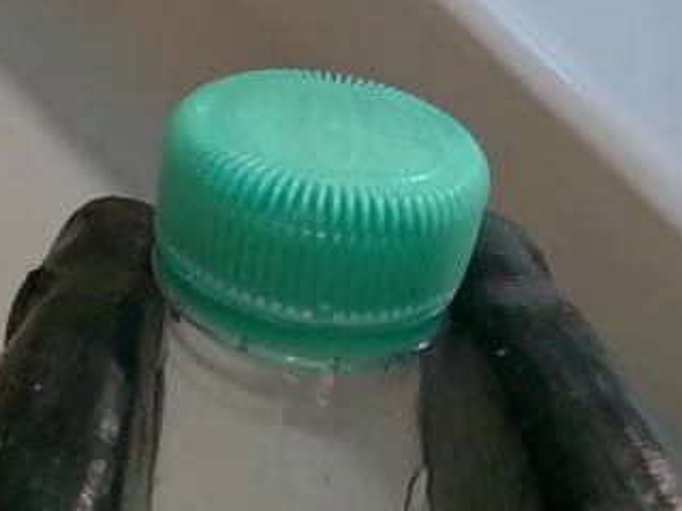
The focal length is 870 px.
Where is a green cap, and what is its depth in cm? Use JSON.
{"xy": [321, 208], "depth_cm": 7.0}
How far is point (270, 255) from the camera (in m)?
0.071
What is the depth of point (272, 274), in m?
0.072
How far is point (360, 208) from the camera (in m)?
0.071
